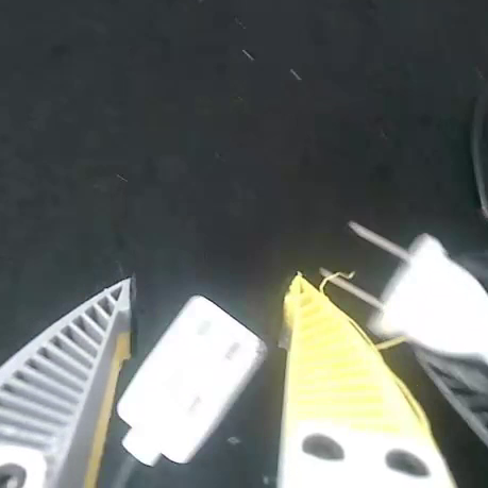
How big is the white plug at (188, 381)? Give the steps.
Real span: about 5.9 cm
Edges: (135, 457), (233, 318)
Span in the image = sqrt((233 - 135)^2 + (457 - 318)^2) = 170 px
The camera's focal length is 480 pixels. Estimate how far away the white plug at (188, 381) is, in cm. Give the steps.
Depth = focal length * real span / span in the image = 480 * 5.9 / 170 = 16.7 cm
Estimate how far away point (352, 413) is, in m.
0.081
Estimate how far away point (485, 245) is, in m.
0.197
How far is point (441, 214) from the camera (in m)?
0.202
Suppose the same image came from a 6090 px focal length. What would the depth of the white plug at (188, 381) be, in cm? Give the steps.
Depth = focal length * real span / span in the image = 6090 * 5.9 / 170 = 211.4 cm
